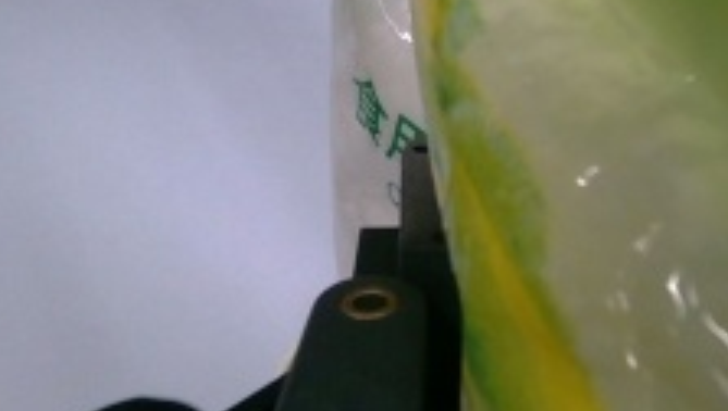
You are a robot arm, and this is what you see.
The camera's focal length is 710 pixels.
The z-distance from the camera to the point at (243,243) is 30 centimetres.
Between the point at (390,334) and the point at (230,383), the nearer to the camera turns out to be the point at (390,334).
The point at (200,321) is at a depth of 29 centimetres.
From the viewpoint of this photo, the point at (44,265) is 30 centimetres away.
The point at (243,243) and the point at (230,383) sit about 6 centimetres from each other.
